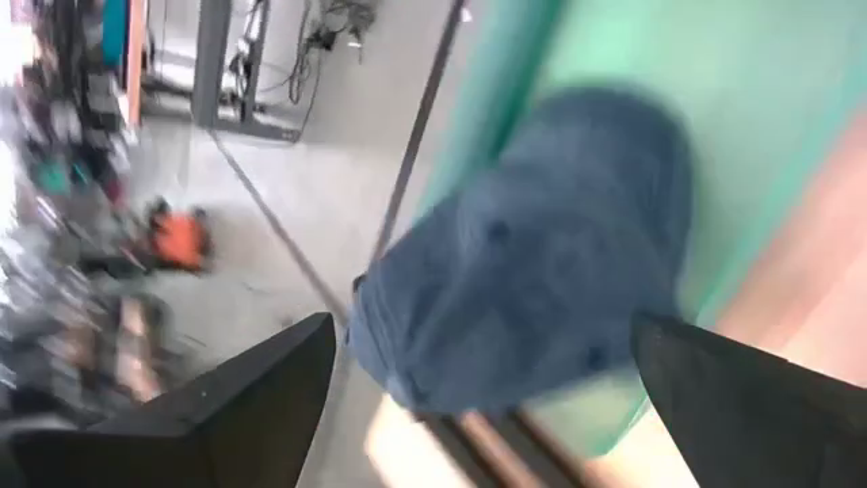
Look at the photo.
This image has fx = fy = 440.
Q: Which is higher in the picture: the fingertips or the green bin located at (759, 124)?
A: the green bin located at (759, 124)
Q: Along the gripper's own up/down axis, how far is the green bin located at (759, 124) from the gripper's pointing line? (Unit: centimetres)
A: up: 4.0 centimeters
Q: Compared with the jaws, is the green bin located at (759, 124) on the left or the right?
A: right
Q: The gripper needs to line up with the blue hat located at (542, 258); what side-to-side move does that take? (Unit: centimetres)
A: right: 2.8 centimeters
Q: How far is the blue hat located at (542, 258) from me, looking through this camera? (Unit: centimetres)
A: 15.9 centimeters
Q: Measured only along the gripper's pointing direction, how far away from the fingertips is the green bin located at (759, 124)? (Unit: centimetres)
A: 12.4 centimeters
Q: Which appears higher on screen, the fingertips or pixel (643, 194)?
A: pixel (643, 194)
